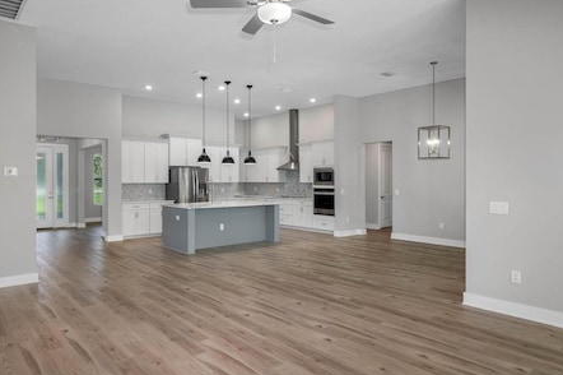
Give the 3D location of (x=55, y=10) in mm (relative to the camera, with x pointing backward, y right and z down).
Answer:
(-4324, -2671, -2085)

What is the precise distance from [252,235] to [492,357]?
5706 mm

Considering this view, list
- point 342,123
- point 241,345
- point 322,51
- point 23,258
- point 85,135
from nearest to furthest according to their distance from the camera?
point 241,345
point 23,258
point 322,51
point 85,135
point 342,123

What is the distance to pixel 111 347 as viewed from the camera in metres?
3.02

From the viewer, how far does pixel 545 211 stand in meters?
3.98

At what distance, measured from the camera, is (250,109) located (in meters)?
10.8

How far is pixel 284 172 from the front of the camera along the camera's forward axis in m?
11.4

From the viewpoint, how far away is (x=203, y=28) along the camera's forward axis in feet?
16.6

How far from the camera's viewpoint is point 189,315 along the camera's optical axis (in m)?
3.81

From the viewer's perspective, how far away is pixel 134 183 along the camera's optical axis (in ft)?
29.2

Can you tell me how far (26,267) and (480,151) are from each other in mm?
5524

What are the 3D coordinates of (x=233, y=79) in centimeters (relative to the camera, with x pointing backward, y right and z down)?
(-772, -98, -216)

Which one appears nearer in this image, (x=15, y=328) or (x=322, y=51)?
(x=15, y=328)

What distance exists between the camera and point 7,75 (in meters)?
4.53

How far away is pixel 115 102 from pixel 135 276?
14.7 ft

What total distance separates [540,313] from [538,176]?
1.29 metres

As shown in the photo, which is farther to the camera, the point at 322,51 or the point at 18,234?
the point at 322,51

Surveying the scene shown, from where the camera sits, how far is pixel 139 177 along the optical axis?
29.0 feet

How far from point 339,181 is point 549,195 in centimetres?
571

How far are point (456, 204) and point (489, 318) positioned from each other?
468 cm

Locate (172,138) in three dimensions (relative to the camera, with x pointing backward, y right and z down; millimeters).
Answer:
(-9383, -2704, -1215)

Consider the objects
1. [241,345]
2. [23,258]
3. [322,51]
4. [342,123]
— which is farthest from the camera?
[342,123]

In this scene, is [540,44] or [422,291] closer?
[540,44]
